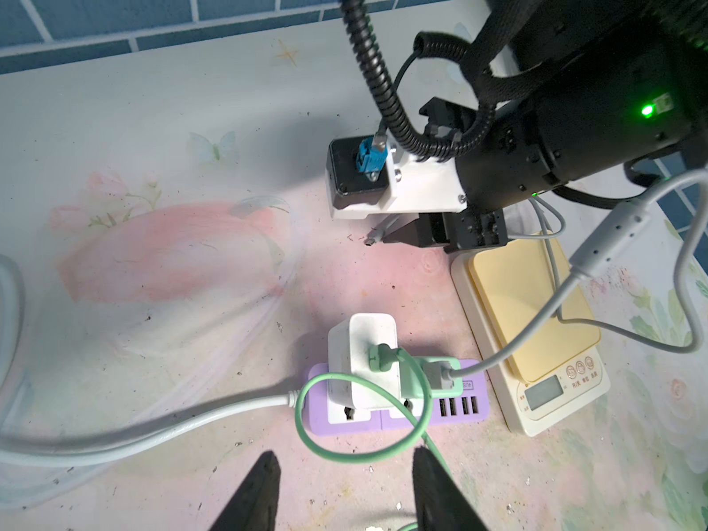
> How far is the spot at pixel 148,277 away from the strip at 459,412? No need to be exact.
27 centimeters
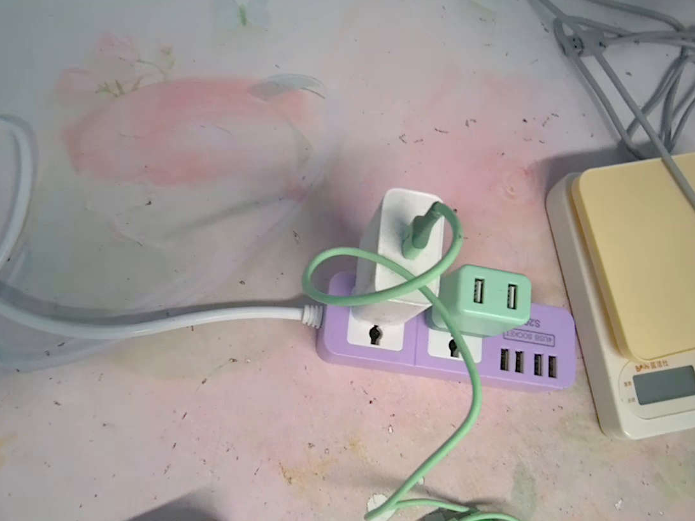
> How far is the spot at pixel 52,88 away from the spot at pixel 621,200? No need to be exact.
39 centimeters
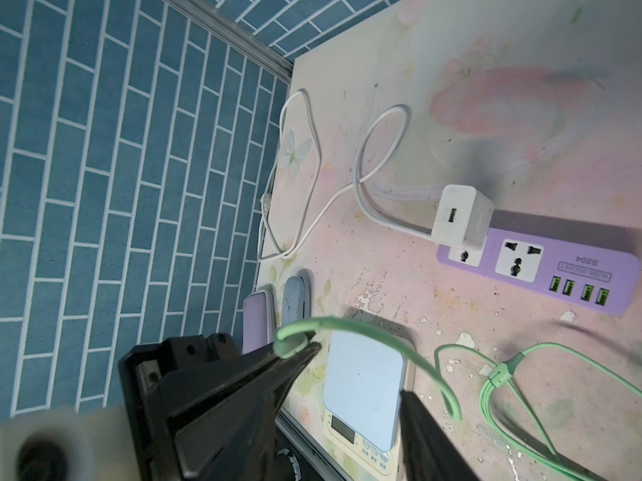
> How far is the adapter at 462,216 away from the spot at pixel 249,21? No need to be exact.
61 centimeters
